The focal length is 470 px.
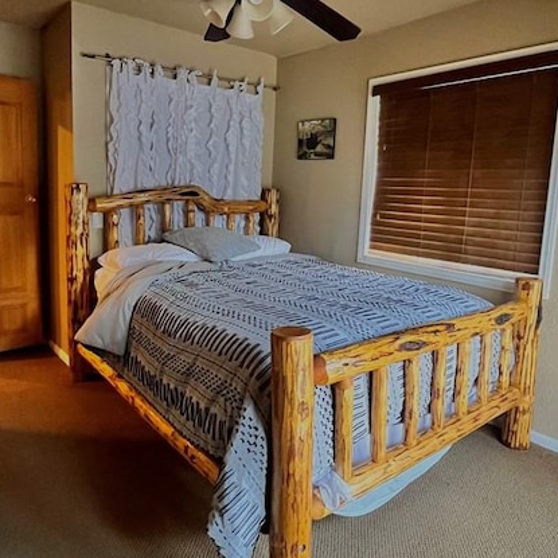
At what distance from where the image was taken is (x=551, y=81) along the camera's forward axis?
233 cm

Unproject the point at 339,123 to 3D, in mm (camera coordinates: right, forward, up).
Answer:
(459, 3447, 1176)

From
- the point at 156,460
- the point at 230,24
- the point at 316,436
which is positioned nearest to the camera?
the point at 316,436

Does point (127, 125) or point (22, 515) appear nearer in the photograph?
point (22, 515)

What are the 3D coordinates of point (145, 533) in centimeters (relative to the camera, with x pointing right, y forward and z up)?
(-51, 185, -97)

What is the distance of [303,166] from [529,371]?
2260 millimetres

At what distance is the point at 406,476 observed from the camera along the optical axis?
192cm

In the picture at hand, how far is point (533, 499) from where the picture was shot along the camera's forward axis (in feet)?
6.75

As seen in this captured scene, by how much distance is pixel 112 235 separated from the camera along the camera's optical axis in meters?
3.15

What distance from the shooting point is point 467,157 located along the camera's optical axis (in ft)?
9.03

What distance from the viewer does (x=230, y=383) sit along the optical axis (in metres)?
1.61

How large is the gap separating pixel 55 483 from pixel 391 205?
8.21ft

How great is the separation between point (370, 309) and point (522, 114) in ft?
4.82

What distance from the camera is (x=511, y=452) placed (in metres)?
2.44

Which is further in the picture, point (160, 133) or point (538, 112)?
point (160, 133)

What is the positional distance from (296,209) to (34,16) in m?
2.29

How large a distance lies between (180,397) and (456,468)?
1.39m

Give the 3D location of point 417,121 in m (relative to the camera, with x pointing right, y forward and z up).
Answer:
(0.91, 2.98, 1.03)

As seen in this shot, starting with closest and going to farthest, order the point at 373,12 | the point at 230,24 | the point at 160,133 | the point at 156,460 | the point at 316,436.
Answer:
the point at 316,436
the point at 230,24
the point at 156,460
the point at 373,12
the point at 160,133

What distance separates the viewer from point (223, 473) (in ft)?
4.72

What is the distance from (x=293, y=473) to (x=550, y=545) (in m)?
1.16

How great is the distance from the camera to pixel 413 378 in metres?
1.73

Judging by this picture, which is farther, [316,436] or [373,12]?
[373,12]
